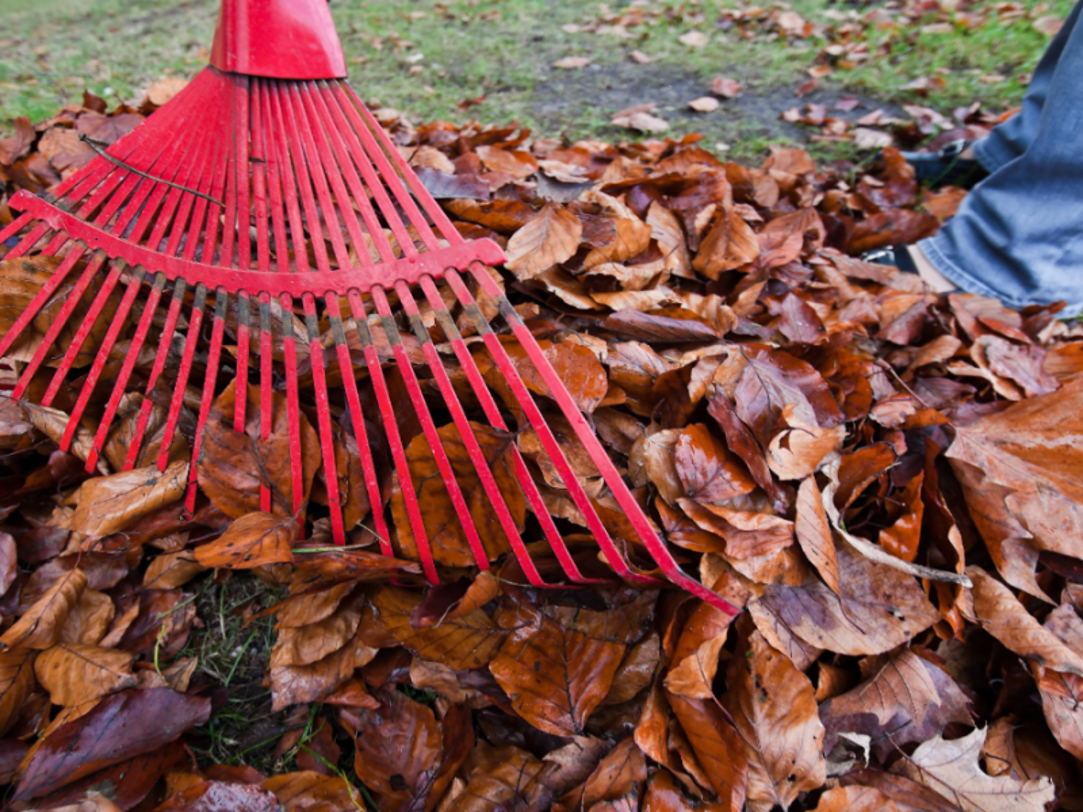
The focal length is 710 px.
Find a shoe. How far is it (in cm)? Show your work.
Position in the image: (946, 167)
Endpoints: (906, 161), (987, 172)
Apparent size = √((987 - 906)² + (172 - 161)²) = 82 px
Actual size ≈ 10.3 cm
Distance from the camera = focal length × actual size / apparent size = 710 × 10.3 / 82 = 89.2 cm
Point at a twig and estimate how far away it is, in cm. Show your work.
Position in the image: (141, 173)
Endpoints: (79, 138), (224, 207)
Apparent size = √((224 - 79)² + (207 - 138)²) = 161 px
Actual size ≈ 10.7 cm
Distance from the camera = focal length × actual size / apparent size = 710 × 10.7 / 161 = 47.2 cm
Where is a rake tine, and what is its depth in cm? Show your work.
Position in the image: (287, 302)
Endpoints: (275, 83), (303, 525)
Apparent size = √((303 - 275)² + (525 - 83)²) = 443 px
Actual size ≈ 28.0 cm
Distance from the camera = focal length × actual size / apparent size = 710 × 28.0 / 443 = 44.9 cm
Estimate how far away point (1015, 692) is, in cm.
44.0
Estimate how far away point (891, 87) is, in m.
1.125
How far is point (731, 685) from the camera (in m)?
0.413
